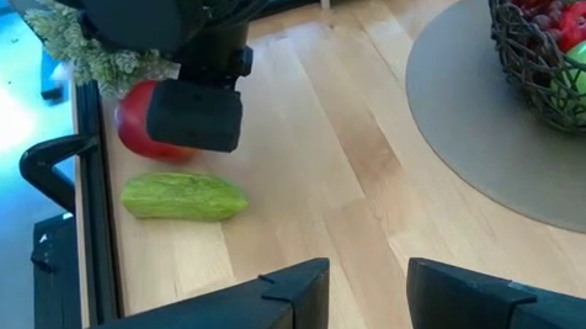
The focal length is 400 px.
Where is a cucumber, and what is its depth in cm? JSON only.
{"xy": [180, 196], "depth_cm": 37.5}
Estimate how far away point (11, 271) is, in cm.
131.1
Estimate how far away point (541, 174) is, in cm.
38.6
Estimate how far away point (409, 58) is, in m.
0.49
